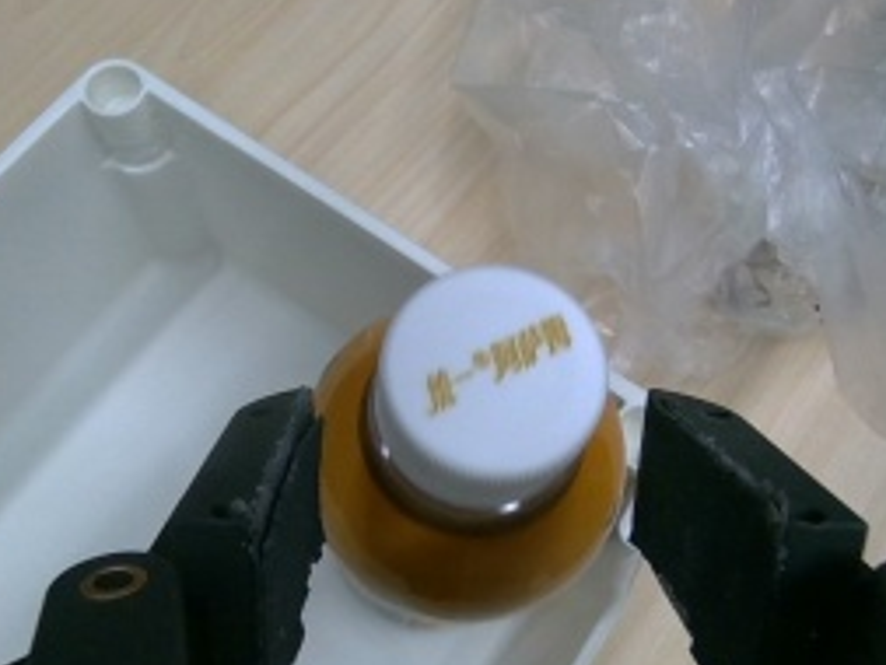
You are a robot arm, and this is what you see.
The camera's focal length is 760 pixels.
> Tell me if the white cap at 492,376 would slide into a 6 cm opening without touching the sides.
Yes.
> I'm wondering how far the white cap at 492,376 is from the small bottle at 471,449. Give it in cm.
1.0 cm.
